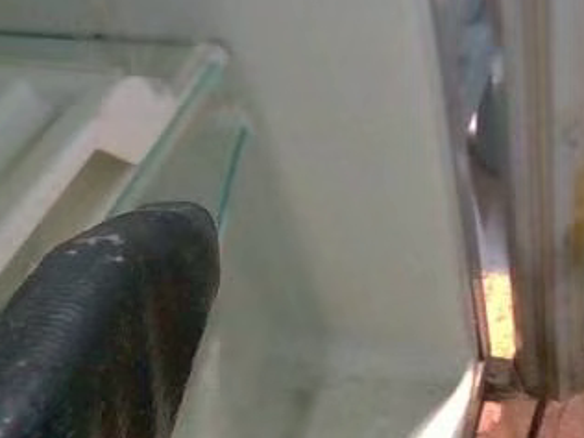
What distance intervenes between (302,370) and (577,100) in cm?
23.5

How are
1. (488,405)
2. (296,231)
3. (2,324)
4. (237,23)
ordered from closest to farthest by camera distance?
(2,324) < (237,23) < (296,231) < (488,405)

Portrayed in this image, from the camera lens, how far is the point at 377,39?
271mm

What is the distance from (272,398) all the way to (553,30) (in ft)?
0.830

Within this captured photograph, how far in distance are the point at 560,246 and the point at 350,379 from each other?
0.517 ft

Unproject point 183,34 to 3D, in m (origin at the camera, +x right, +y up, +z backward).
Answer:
(-0.041, 0.071, -0.292)

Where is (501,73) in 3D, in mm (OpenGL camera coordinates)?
(78, 55, -270)

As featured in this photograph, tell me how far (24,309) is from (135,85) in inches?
7.30

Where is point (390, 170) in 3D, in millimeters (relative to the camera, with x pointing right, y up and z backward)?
(43, 21, -323)

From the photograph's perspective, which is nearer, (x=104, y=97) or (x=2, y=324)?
(x=2, y=324)

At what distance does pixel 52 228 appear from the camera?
0.221m

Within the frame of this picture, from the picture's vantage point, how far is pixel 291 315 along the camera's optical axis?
16.38 inches

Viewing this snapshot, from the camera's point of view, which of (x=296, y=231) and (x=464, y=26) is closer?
(x=464, y=26)

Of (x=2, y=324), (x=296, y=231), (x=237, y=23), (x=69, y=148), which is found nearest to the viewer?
(x=2, y=324)

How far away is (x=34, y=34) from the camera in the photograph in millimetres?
318

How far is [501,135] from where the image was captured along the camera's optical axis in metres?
0.293

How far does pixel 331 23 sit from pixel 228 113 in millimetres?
61

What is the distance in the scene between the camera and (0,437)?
60mm

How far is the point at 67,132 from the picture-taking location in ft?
0.749

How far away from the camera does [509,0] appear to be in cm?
24.6

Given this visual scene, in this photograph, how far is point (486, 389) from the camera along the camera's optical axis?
45.0cm

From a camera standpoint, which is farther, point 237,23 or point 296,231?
point 296,231

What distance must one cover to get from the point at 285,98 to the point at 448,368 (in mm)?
202
